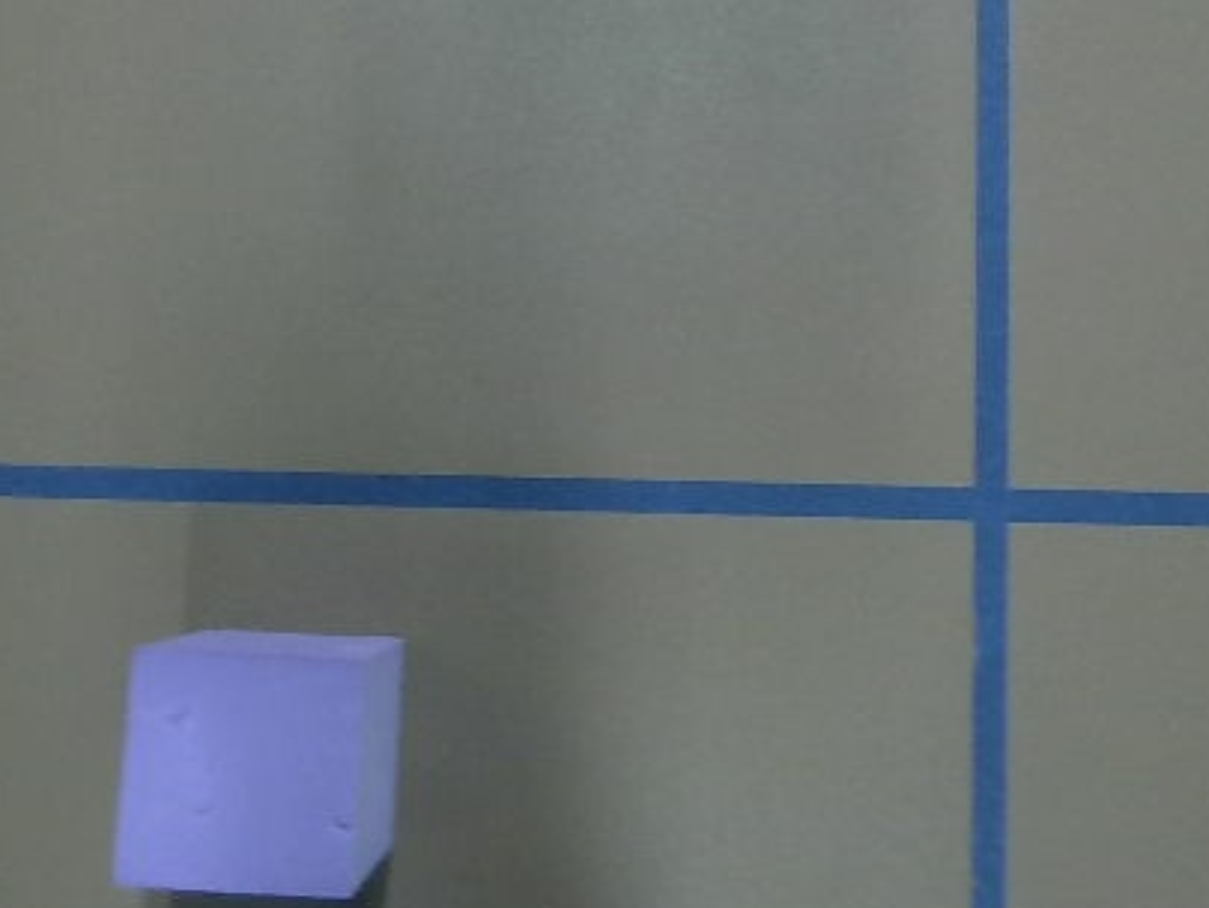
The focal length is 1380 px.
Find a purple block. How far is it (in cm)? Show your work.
Location: (264, 736)
Endpoints: (127, 757), (395, 769)
Size in the image = √((395 - 127)² + (769 - 757)²) = 268 px
Real size ≈ 7.3 cm
Depth = focal length × real size / size in the image = 1380 × 7.3 / 268 = 37.6 cm
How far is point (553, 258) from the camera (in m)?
0.428
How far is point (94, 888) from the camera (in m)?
0.410
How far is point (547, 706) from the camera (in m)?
0.411
